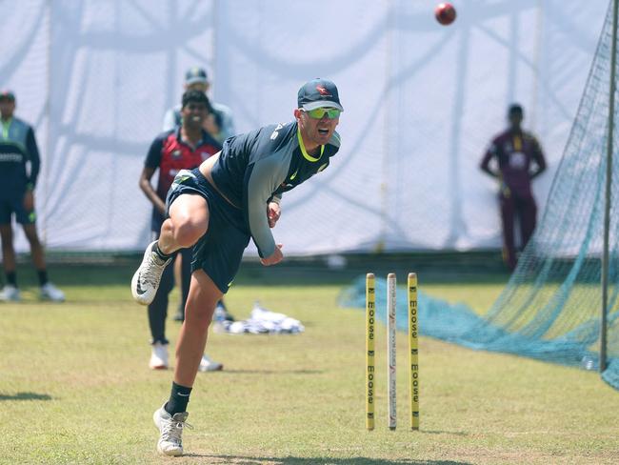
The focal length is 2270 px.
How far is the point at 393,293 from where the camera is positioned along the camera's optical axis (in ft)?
47.2

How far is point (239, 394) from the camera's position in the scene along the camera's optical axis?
17.2 metres

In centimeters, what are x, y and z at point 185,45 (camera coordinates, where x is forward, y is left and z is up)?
(3481, 190, 286)

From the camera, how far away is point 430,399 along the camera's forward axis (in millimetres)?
16969

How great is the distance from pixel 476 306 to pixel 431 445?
49.5 feet

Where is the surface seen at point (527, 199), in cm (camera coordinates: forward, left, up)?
(3516, -336, 51)

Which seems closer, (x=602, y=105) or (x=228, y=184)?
(x=228, y=184)

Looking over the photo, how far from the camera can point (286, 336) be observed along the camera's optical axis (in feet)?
78.4

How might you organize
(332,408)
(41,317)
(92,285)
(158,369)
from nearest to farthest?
(332,408), (158,369), (41,317), (92,285)

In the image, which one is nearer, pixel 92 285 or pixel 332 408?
pixel 332 408

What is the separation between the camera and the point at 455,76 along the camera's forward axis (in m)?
35.7

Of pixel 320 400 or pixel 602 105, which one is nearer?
pixel 320 400

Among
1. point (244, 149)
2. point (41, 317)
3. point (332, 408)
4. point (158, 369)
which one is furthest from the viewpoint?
point (41, 317)

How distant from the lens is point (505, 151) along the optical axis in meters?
35.1

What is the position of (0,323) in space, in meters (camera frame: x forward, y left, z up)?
(24.73, 3.36, -0.99)

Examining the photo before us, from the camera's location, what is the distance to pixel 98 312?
27344mm

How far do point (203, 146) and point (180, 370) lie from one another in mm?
6983

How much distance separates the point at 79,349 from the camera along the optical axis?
70.8 feet

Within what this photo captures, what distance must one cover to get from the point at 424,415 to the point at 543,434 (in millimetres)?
1372

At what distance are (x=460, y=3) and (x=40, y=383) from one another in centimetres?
1872

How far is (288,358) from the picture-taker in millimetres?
21031

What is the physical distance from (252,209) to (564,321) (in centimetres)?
897

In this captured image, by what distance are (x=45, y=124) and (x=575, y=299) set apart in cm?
1480
